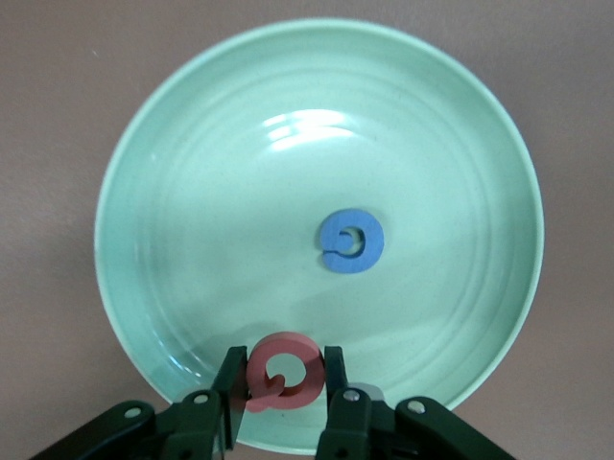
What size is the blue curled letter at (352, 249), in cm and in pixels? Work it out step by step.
Real size: about 3.0 cm
Edges: (352, 209), (352, 272)
Apparent size = 272 - 209 = 63 px
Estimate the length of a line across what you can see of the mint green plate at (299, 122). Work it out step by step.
Real size: about 19.0 cm
Edges: (99, 205), (541, 217)
Apparent size = sqrt((541 - 99)^2 + (217 - 205)^2) = 442 px
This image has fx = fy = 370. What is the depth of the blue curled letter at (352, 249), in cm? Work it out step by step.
Distance = focal length * real size / apparent size = 370 * 3.0 / 63 = 17.6 cm
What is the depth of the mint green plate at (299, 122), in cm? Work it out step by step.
Distance = focal length * real size / apparent size = 370 * 19.0 / 442 = 15.9 cm
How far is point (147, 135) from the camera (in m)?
0.15
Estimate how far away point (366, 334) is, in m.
0.19
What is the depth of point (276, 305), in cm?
18.8
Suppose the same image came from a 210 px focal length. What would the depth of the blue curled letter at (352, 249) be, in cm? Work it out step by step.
Distance = focal length * real size / apparent size = 210 * 3.0 / 63 = 10.0 cm
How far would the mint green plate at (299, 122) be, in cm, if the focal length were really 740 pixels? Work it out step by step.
Distance = focal length * real size / apparent size = 740 * 19.0 / 442 = 31.8 cm
